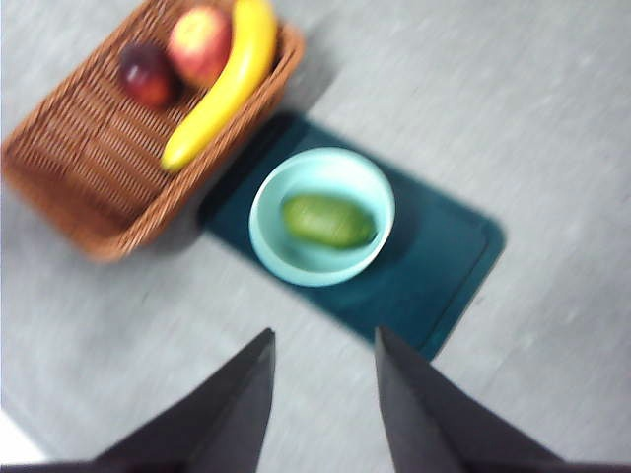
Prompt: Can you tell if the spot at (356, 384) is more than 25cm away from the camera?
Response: yes

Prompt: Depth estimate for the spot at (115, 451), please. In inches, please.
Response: about 2.7in

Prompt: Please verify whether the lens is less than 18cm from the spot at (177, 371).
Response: no

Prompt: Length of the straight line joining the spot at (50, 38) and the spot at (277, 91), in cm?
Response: about 34.6cm

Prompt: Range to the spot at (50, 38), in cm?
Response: about 56.5cm

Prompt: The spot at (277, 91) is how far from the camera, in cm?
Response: about 43.4cm

